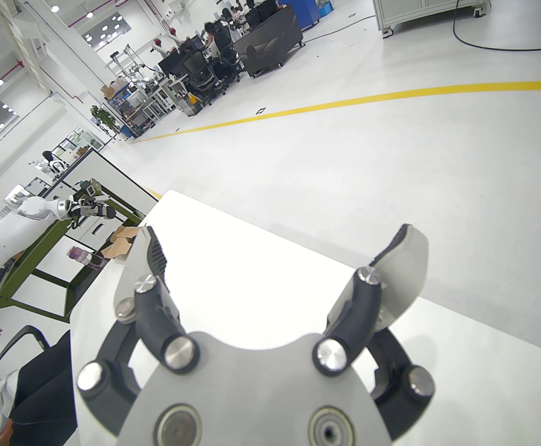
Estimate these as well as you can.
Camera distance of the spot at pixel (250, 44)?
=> 108.0 inches
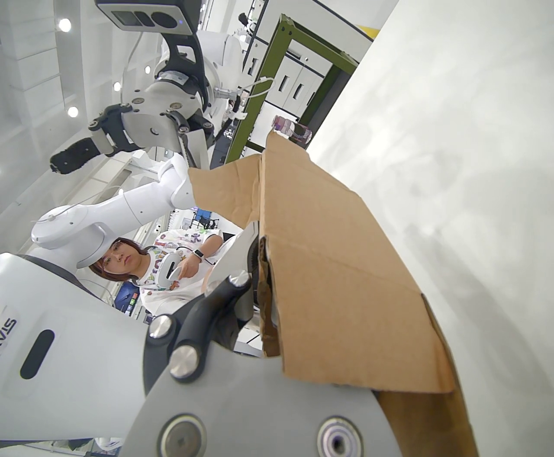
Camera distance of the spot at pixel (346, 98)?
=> 16.7 inches
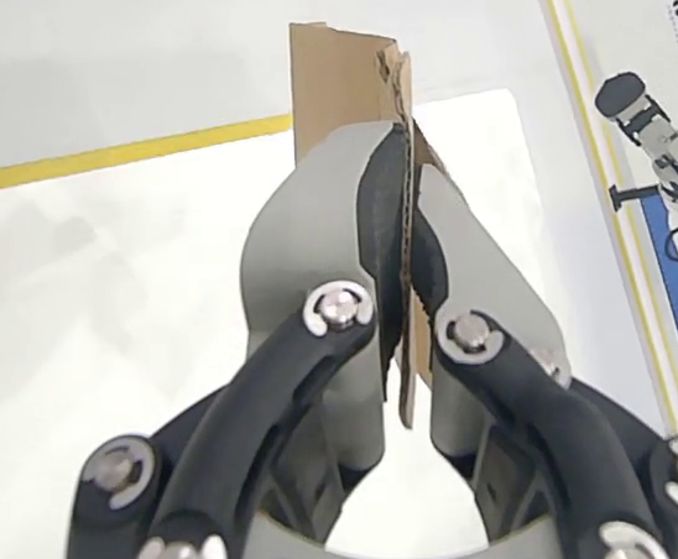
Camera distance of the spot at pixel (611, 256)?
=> 117.2 inches
